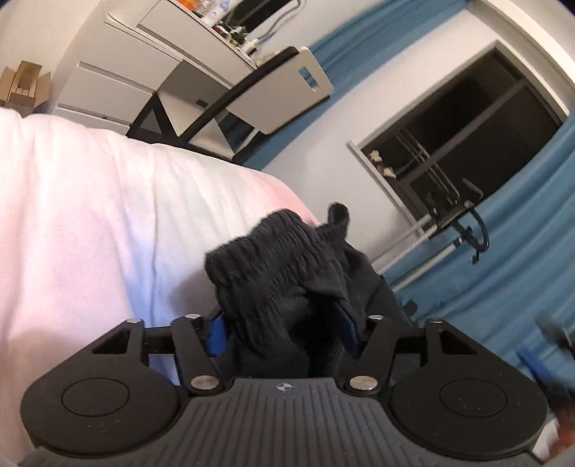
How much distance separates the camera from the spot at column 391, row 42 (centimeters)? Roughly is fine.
125

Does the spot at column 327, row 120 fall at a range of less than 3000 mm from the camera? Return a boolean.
True

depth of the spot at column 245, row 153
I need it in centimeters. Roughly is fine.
116

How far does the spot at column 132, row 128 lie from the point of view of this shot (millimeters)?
917

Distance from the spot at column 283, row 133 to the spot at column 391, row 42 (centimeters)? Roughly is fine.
95

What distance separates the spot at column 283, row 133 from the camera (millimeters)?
1546

